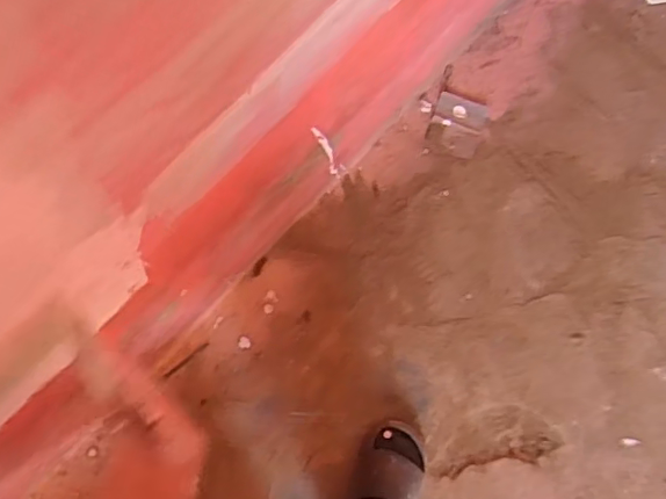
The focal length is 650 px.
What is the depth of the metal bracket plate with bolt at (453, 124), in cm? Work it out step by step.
Endpoints: (465, 97), (447, 154)
Real size ~ 11.3 cm
Size in pixels = sqrt((465 - 447)**2 + (154 - 97)**2) = 60 px
Depth = focal length * real size / size in pixels = 650 * 11.3 / 60 = 122.4 cm
